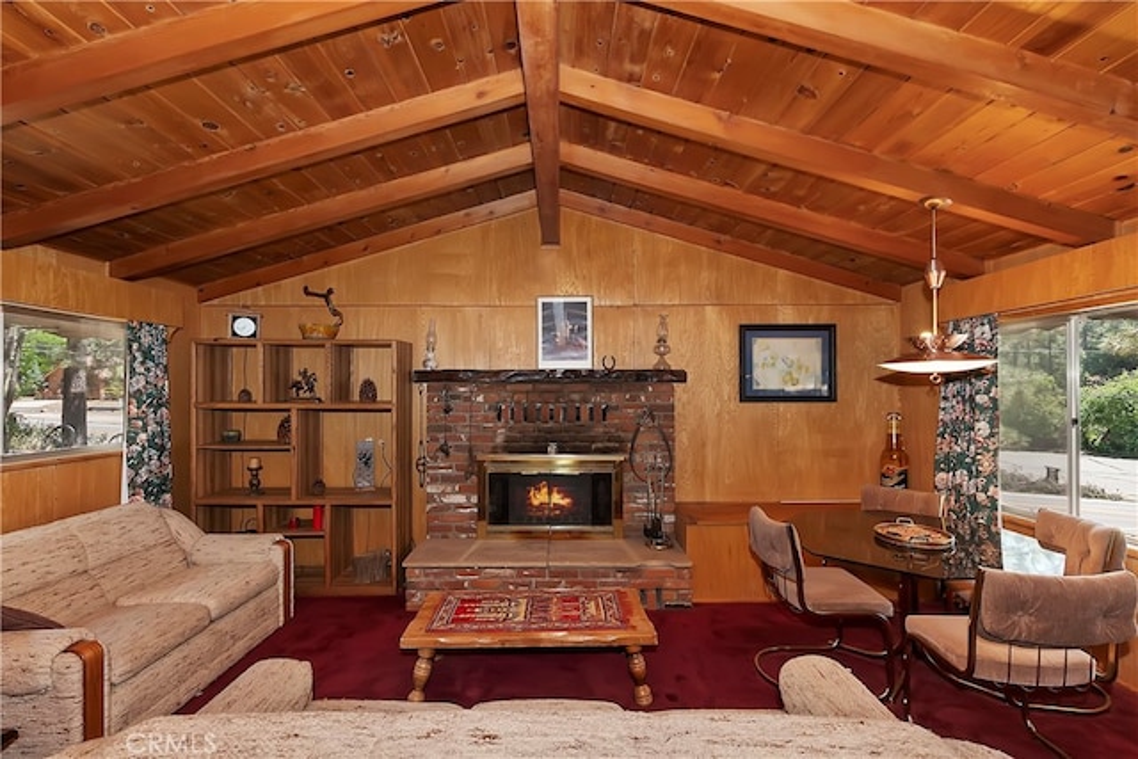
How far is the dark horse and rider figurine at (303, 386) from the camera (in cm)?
503.1
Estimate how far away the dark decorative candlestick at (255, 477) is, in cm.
485.5
